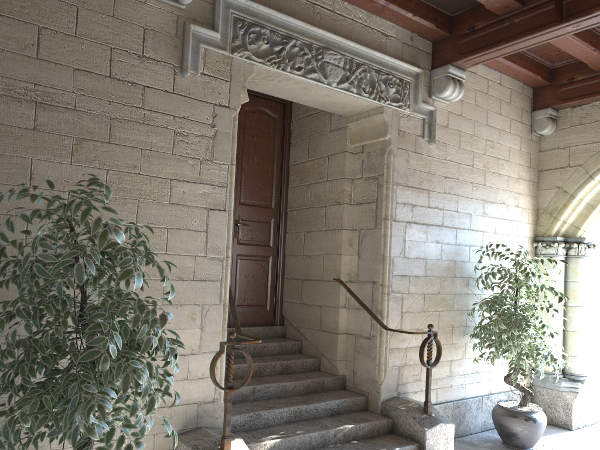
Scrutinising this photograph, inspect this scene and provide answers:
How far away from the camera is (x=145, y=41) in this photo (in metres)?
2.73

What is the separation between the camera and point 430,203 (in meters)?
4.08

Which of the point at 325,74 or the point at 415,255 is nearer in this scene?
the point at 325,74

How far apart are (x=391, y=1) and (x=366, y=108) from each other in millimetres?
733

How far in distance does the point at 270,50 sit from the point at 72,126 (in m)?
1.30

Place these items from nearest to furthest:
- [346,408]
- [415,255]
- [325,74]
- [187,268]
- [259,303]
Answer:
[187,268] → [325,74] → [346,408] → [415,255] → [259,303]

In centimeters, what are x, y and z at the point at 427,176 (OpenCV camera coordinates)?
(100, -57, 406)

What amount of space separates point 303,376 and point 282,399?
1.24 feet

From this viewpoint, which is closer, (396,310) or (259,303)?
(396,310)

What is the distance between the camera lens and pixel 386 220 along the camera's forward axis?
382 centimetres

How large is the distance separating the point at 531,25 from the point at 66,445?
12.2 feet

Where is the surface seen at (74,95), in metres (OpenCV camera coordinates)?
(-1.09, -0.74, 2.52)

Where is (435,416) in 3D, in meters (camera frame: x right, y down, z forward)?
(0.94, 1.15, 3.58)

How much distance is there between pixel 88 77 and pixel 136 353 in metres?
1.43

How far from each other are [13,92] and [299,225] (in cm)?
257

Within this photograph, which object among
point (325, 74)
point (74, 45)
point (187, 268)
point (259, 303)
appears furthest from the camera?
point (259, 303)

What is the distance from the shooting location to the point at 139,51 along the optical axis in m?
2.71

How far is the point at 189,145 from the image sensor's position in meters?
2.87

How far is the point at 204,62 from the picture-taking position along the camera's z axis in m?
2.93

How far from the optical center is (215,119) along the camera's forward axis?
2.97m

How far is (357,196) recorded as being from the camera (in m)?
4.07

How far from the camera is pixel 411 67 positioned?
12.8 ft
